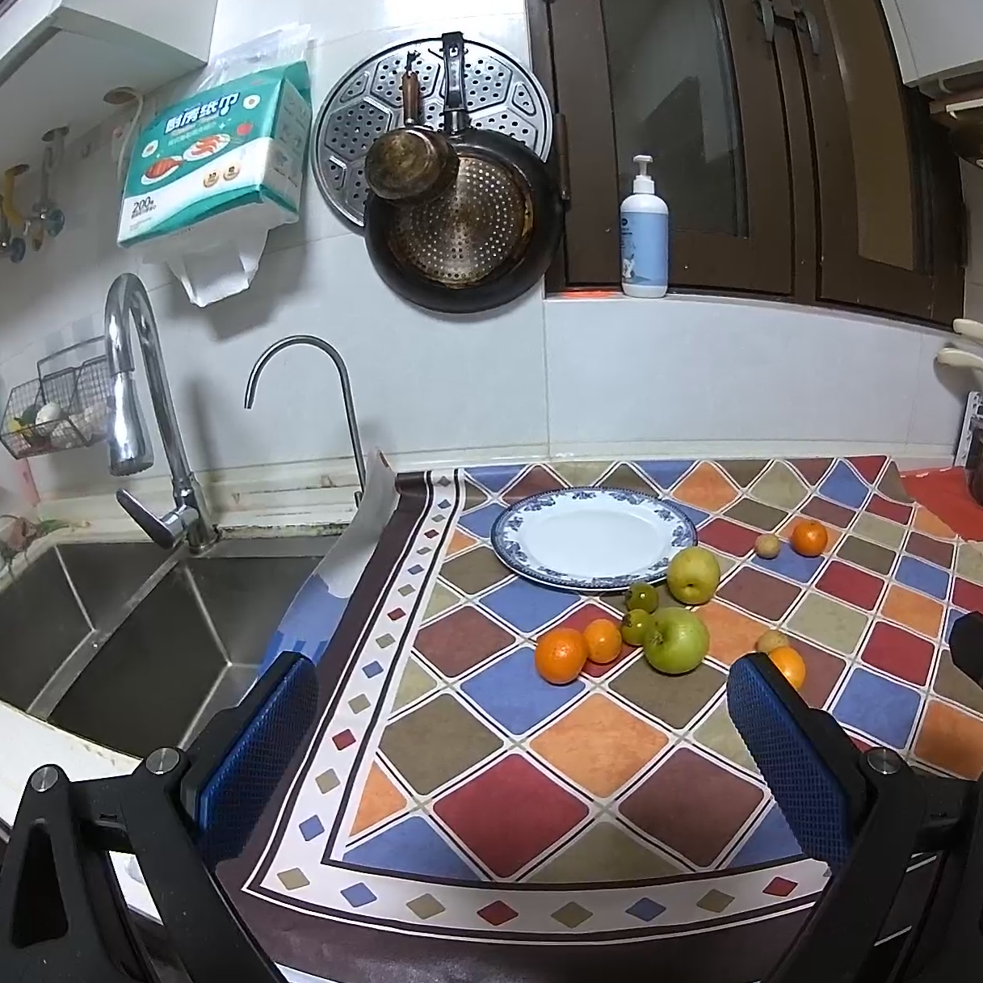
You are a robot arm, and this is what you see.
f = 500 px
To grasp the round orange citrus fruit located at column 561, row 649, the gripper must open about 0.037 m.
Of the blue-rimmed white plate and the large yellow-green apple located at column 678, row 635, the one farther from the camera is the blue-rimmed white plate.
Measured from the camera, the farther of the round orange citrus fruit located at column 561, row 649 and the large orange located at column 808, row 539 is the large orange.
